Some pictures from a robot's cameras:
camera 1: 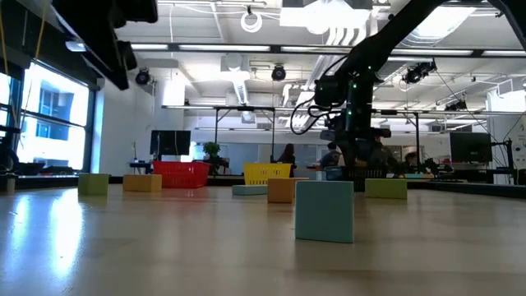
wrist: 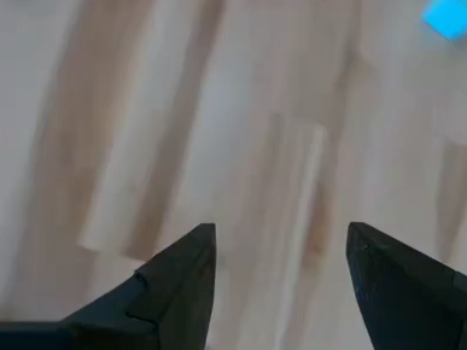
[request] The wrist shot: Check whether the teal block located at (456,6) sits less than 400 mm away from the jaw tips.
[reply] Yes
